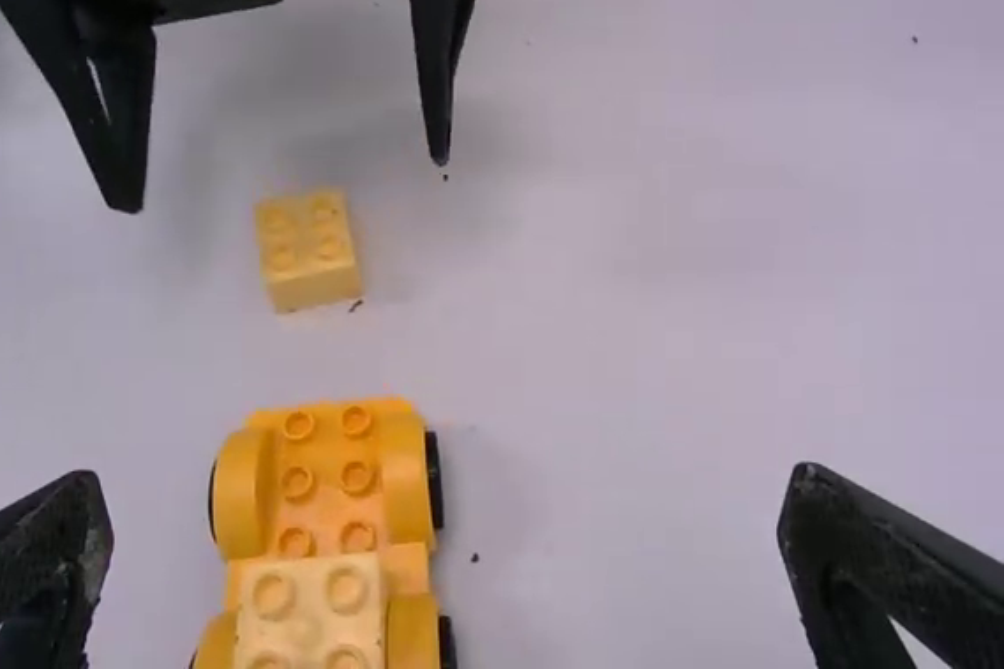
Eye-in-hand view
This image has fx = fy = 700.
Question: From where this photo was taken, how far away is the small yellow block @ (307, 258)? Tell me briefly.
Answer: The camera is 23.3cm from the small yellow block @ (307, 258).

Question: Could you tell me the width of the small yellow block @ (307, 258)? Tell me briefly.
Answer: About 3.1cm, judging by the image.

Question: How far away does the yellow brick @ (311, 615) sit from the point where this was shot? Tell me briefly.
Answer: That's 14.9cm.

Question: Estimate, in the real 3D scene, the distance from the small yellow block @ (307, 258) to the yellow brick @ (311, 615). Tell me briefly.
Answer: 11.5cm or so.

